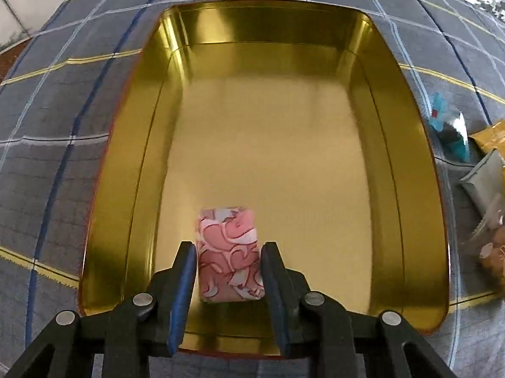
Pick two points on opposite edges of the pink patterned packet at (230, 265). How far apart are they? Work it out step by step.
Real size ~ 4.7 cm
Edge pixels: (227, 208), (232, 302)
Apparent size = sqrt((232 - 227)**2 + (302 - 208)**2) = 94 px
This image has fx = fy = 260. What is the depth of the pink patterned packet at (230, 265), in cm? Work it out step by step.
Depth = focal length * real size / apparent size = 260 * 4.7 / 94 = 13.0 cm
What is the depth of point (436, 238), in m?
0.100
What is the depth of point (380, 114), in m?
0.173
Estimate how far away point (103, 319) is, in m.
0.069
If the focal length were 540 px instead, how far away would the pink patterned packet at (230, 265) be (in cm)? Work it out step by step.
Depth = focal length * real size / apparent size = 540 * 4.7 / 94 = 27.0 cm
